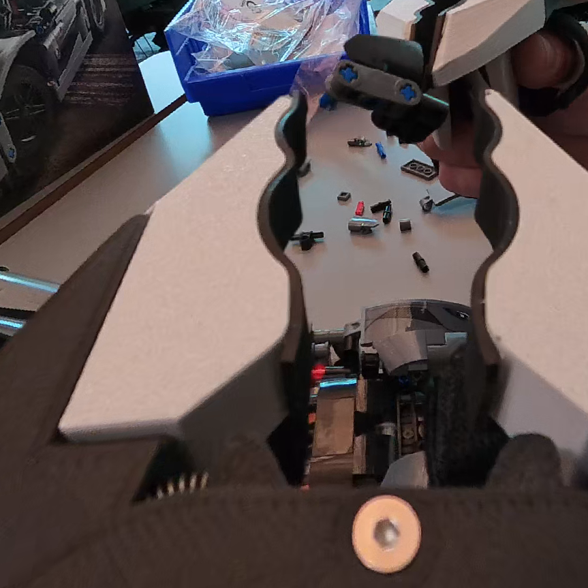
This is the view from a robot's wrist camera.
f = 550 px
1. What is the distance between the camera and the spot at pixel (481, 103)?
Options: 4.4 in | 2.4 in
4.4 in
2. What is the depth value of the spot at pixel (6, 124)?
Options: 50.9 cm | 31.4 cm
50.9 cm
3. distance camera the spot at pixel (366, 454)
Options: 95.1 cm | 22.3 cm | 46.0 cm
22.3 cm
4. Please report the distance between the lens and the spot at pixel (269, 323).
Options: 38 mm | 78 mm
78 mm
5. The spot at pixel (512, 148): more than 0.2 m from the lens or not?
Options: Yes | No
No
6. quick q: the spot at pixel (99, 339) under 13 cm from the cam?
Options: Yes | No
Yes
